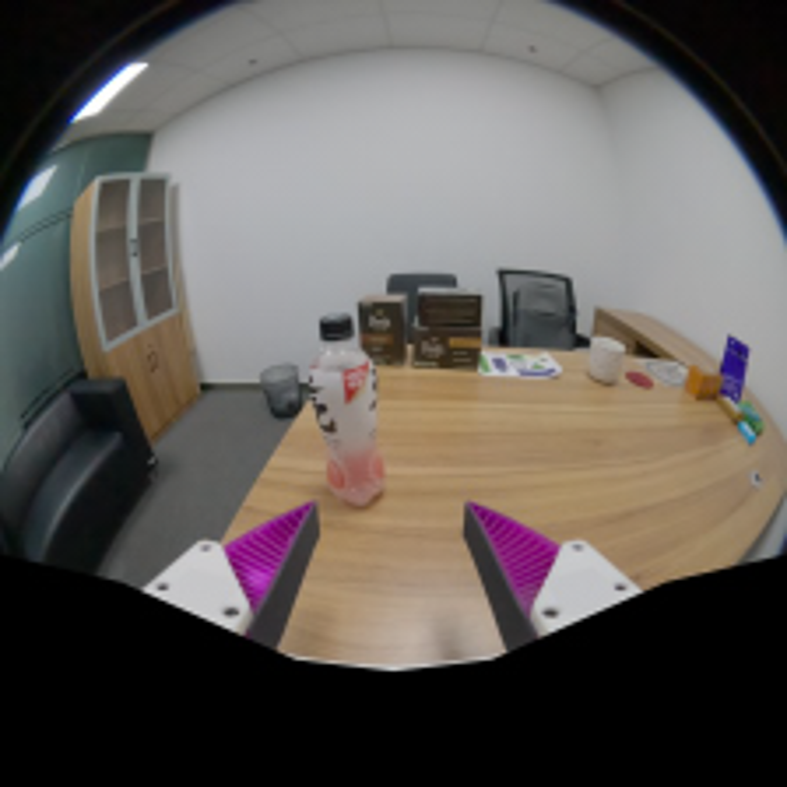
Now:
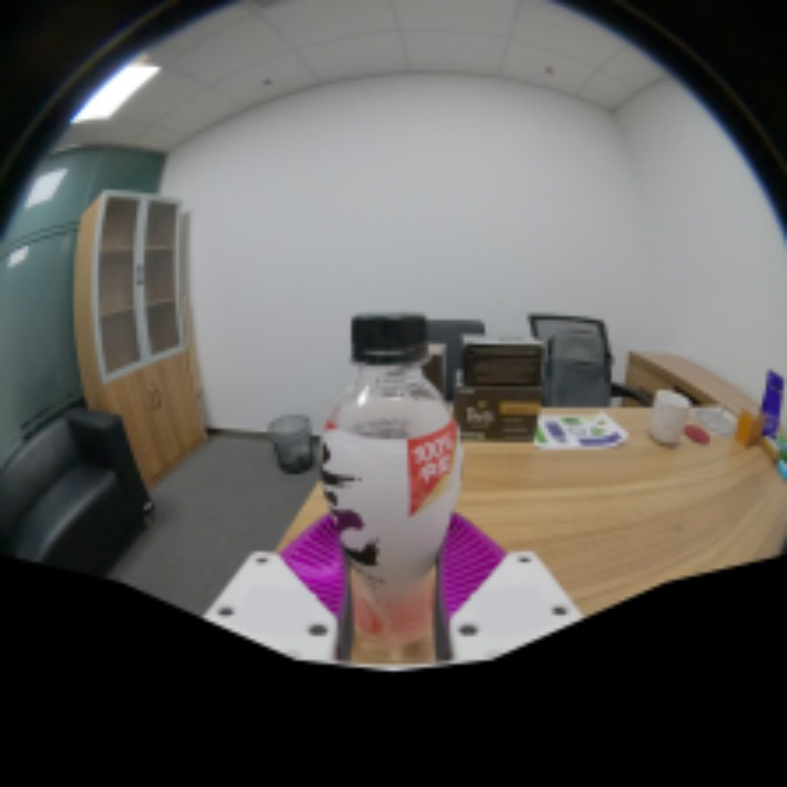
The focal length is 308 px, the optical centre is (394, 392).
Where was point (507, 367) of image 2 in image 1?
[453, 311]
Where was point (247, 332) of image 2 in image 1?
[237, 290]
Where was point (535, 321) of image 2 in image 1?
[503, 275]
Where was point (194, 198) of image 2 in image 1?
[182, 170]
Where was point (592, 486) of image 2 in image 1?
[519, 403]
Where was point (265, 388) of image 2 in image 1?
[255, 341]
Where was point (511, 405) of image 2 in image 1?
[457, 341]
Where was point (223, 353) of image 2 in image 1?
[214, 311]
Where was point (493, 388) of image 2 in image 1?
[443, 327]
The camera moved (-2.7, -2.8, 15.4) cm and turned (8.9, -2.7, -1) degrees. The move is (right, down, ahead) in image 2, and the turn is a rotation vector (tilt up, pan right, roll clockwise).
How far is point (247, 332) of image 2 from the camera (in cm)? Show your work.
In image 1: (237, 290)
Lens distortion: too large to triangulate
Depth ≈ 183.0 cm
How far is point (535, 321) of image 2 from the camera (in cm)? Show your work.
In image 1: (503, 275)
Lens distortion: too large to triangulate
Depth ≈ 127.5 cm
